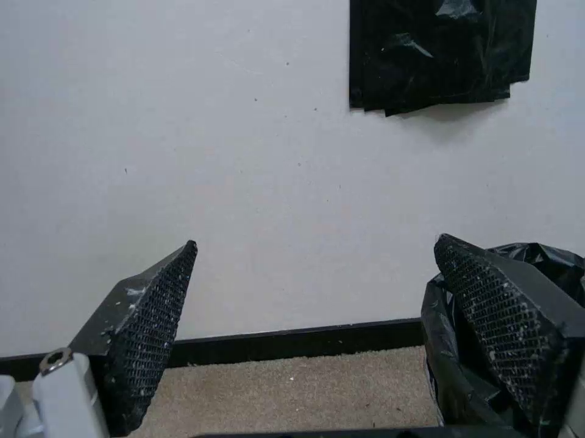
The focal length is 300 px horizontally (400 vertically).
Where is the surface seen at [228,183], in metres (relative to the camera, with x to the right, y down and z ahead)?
(-0.121, -0.057, 0.577)

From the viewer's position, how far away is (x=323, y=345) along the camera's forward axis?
2.178 feet

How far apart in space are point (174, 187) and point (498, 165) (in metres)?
0.62

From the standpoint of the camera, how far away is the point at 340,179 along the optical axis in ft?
1.88

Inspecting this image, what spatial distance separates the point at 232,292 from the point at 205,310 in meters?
0.07

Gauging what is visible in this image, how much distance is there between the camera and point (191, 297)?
63.8 centimetres

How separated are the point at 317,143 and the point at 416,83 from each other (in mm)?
188

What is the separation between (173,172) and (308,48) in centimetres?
30.5

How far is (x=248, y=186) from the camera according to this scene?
1.898ft

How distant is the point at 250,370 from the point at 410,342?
0.36m

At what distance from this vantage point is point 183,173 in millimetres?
572

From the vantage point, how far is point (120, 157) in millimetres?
565

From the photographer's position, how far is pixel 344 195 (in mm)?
582

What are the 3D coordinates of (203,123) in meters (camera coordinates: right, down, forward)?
(-0.161, -0.138, 0.547)

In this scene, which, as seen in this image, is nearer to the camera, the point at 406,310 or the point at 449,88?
the point at 449,88

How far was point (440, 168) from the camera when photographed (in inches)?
22.22

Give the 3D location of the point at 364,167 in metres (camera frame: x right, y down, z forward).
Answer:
(0.141, -0.079, 0.567)

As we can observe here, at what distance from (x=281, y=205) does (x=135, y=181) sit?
0.939 ft

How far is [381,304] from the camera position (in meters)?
0.65

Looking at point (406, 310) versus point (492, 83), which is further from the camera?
point (406, 310)
